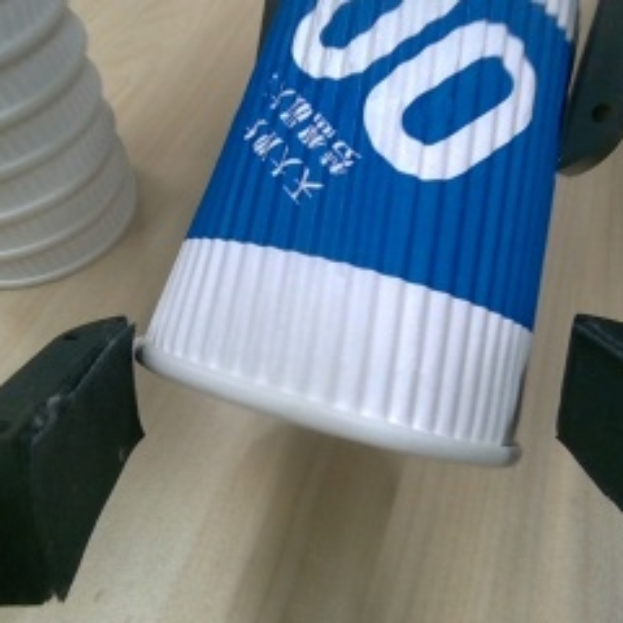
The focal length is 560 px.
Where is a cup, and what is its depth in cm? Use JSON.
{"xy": [343, 315], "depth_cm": 8.2}
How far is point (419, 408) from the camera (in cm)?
8.1
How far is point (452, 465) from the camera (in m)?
0.153
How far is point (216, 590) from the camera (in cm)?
13.6
